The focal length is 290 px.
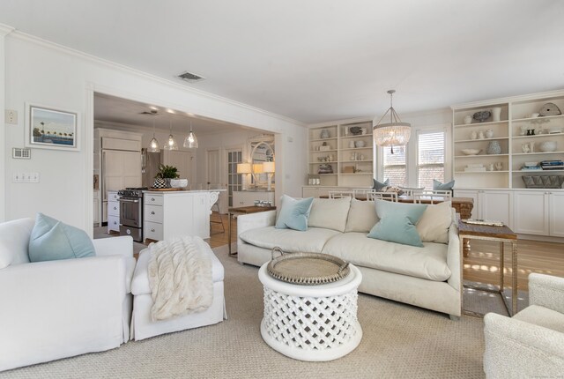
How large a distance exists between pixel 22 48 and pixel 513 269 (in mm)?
4608

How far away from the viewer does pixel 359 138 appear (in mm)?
6762

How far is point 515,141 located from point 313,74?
4.06 meters

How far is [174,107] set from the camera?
4.14 metres

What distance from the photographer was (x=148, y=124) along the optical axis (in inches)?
282

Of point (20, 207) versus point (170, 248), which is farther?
point (20, 207)

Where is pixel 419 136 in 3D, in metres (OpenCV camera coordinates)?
(2.91, -1.13, 6.02)

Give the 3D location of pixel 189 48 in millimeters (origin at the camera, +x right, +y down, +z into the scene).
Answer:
(-985, -1513, 3051)

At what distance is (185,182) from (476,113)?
5.43 m

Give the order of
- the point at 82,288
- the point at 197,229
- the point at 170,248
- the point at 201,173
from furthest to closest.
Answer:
the point at 201,173 > the point at 197,229 > the point at 170,248 > the point at 82,288

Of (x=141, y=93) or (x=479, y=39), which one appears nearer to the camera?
(x=479, y=39)

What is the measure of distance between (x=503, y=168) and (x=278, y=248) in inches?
206

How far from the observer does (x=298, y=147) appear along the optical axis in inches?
274

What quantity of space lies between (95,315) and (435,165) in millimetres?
6092

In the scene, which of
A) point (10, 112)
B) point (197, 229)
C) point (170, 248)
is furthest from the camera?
point (197, 229)

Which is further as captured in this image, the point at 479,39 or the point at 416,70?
the point at 416,70

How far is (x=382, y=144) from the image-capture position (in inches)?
182

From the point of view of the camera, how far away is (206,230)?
491 cm

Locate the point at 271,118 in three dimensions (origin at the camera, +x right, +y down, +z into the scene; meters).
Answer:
(-0.21, -1.50, 6.04)

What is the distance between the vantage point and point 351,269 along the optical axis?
6.32 ft

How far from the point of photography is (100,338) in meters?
1.68

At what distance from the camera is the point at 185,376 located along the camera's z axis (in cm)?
150

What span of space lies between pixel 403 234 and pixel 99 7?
10.5ft
